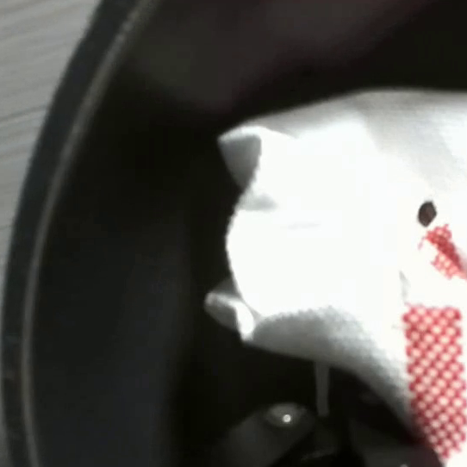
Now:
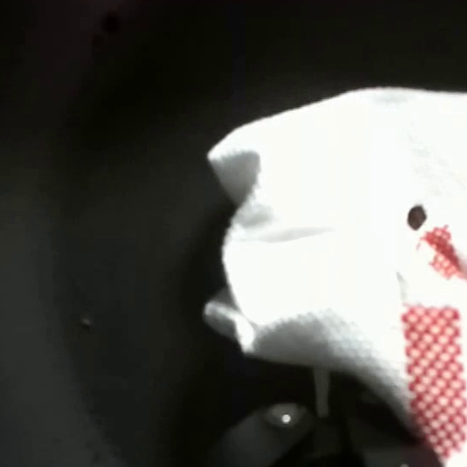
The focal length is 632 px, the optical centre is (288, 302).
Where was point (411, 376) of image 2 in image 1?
moved
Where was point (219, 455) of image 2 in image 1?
on the gripper
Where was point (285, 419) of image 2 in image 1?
on the gripper
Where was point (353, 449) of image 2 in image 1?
on the gripper
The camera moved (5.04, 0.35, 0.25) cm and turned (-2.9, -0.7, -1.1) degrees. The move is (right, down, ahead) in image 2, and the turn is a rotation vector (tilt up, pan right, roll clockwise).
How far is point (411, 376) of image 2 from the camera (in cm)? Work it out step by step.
Same point in image 1: it moved, so can't triangulate
Depth by eye ≈ 11.2 cm
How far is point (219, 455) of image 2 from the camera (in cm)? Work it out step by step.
Same point in image 1: it moves with the camera, so can't triangulate
Depth by eye ≈ 10.8 cm
